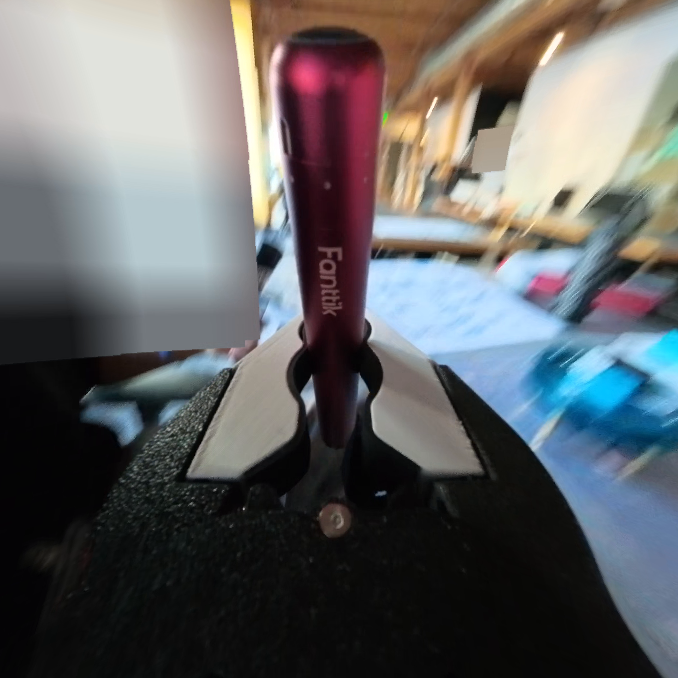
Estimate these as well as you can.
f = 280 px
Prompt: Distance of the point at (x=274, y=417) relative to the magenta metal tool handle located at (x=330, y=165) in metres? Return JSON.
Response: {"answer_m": 0.061}

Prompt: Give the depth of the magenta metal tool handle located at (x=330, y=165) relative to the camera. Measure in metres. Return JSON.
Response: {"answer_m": 0.054}

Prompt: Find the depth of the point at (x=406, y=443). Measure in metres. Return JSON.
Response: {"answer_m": 0.069}

